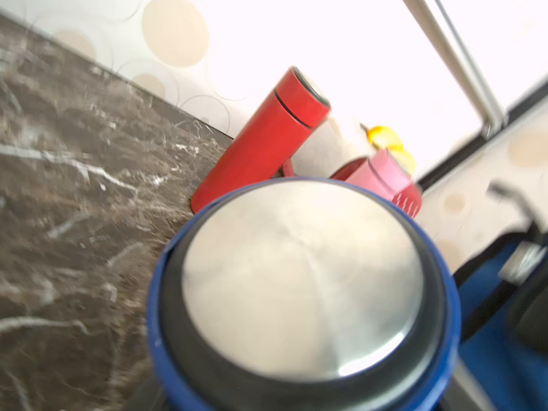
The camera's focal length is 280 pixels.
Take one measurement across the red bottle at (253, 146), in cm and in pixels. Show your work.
Physical size ≈ 6.2 cm
Edges: (238, 134), (280, 167)
Size in the image = √((280 - 238)² + (167 - 134)²) = 53 px
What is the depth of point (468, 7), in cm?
54.6
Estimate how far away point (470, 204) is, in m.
0.783
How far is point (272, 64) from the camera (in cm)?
53.9
